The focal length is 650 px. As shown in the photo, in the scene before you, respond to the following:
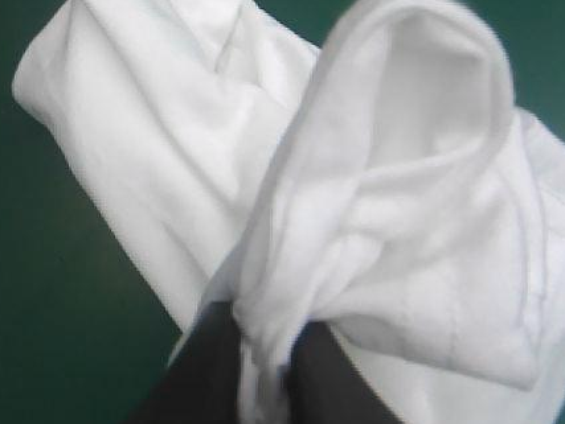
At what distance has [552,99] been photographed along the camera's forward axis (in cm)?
25.1

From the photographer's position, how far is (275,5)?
11.53 inches

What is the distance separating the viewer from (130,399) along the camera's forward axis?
28.0cm

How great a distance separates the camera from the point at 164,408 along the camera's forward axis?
0.083 metres

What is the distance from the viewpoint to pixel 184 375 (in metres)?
0.092

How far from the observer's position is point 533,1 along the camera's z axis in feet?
0.852

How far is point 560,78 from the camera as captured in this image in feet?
0.824

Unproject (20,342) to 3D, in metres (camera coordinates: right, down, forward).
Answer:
(-0.121, 0.060, 0.302)

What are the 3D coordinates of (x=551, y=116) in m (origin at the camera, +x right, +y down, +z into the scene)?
(0.101, -0.036, 0.250)

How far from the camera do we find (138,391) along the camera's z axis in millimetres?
279

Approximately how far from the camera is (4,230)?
31.5 cm
